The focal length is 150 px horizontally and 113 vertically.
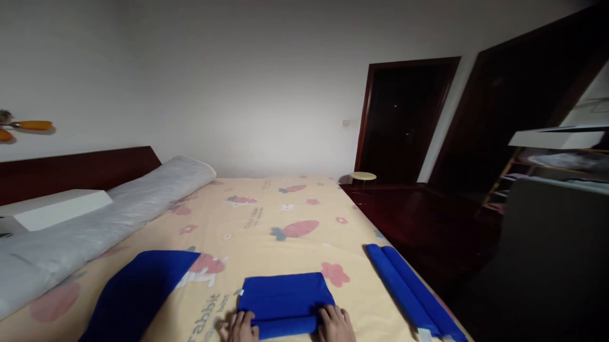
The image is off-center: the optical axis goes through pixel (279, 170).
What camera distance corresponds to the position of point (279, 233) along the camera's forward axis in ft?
2.67

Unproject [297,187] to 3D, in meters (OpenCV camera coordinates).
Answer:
(0.171, 0.217, 1.418)

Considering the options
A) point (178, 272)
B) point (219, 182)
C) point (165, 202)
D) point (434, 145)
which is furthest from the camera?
point (434, 145)

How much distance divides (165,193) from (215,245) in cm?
70.8

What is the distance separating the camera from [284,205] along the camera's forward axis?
1.10m

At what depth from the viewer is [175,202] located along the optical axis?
1249mm

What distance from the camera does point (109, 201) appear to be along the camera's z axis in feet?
3.31

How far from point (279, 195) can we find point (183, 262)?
79.2 cm

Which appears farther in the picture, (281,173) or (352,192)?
(352,192)

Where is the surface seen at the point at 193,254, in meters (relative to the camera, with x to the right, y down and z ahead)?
(-0.413, 0.535, 0.705)

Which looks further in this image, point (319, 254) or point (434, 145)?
point (434, 145)

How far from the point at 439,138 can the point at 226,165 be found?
9.865 ft

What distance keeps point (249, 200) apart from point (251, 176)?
2.005 ft

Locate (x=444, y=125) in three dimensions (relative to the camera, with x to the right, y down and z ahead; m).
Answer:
(2.211, -0.799, 1.979)

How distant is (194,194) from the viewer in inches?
57.22

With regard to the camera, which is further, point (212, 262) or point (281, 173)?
point (281, 173)

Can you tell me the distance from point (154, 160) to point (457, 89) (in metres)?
3.46

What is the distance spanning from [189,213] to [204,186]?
0.59 m

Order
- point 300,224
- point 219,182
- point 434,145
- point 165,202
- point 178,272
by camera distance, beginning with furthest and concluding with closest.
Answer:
1. point 434,145
2. point 219,182
3. point 165,202
4. point 300,224
5. point 178,272

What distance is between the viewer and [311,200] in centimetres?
114.3

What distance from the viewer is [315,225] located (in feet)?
2.80

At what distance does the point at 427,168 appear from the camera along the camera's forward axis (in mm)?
2413

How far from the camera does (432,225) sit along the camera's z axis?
1.46m
